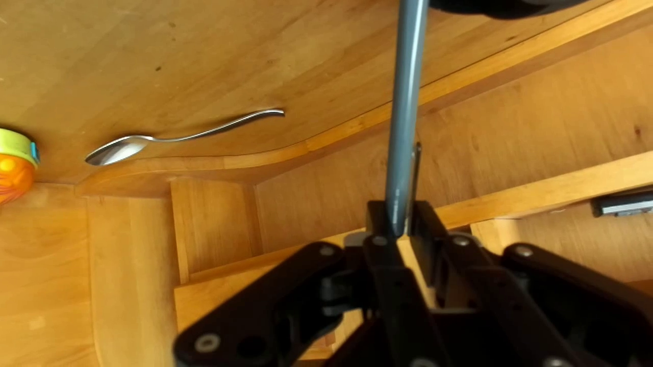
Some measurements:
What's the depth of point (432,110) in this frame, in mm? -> Roughly 439mm.
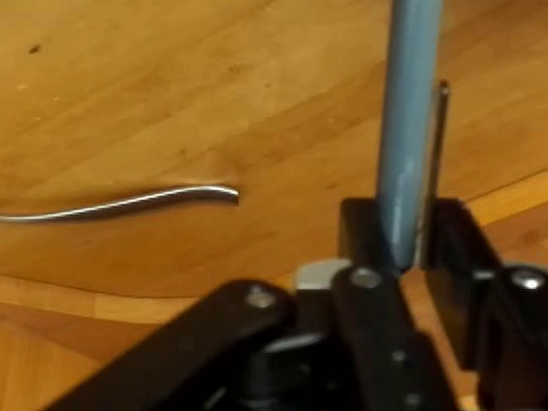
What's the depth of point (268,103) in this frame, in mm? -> Roughly 358mm.
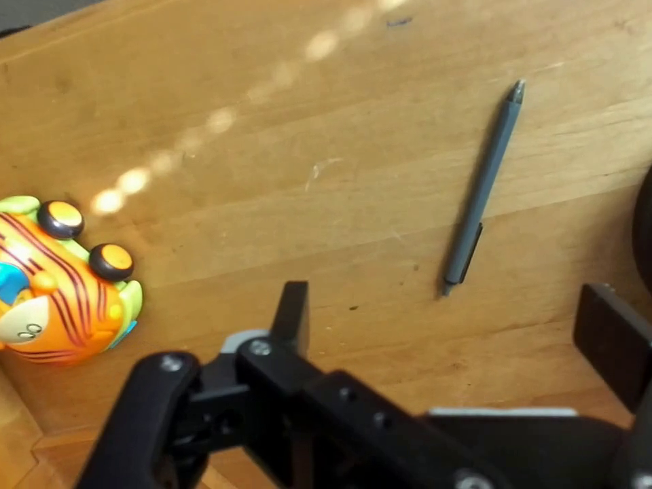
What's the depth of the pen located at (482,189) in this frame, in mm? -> Roughly 305mm.
